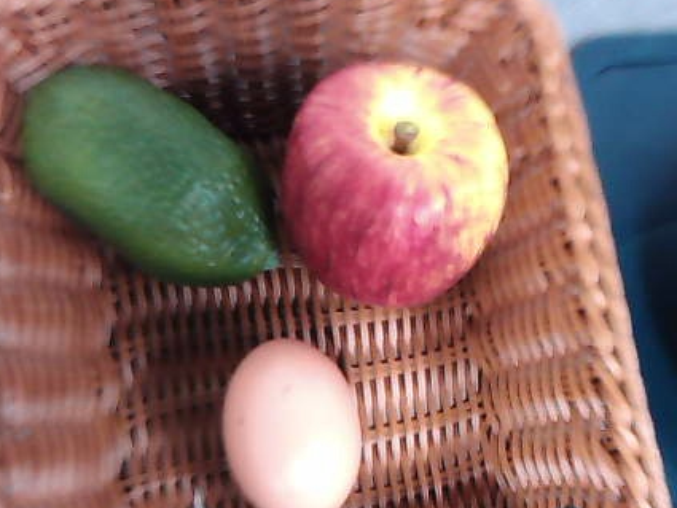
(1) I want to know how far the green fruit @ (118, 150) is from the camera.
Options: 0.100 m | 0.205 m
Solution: 0.205 m
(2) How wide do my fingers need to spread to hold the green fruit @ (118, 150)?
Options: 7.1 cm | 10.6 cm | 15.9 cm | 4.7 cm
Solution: 4.7 cm
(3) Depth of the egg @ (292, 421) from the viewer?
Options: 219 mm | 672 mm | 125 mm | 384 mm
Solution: 219 mm
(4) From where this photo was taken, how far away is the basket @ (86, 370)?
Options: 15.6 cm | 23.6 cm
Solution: 23.6 cm
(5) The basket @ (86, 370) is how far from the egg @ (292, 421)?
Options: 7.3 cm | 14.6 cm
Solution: 7.3 cm
